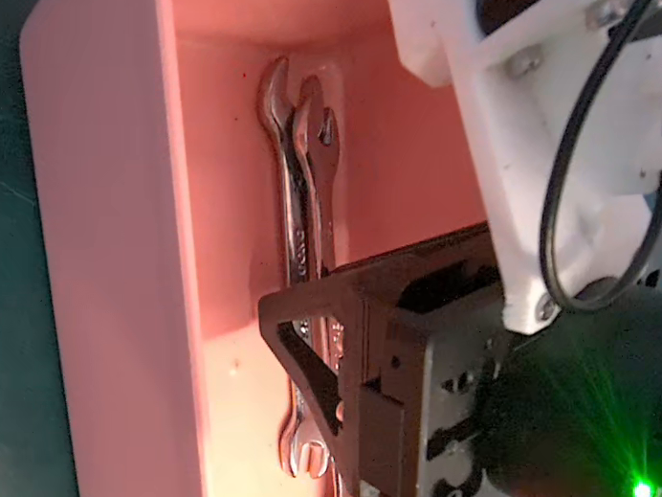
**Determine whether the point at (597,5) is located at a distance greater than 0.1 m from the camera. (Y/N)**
Y

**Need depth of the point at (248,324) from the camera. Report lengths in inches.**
9.6 in

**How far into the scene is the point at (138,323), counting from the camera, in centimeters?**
14.5 cm

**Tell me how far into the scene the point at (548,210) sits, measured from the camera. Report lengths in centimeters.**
14.9 cm

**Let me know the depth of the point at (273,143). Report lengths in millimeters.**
254 mm

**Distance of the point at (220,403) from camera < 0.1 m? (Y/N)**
N

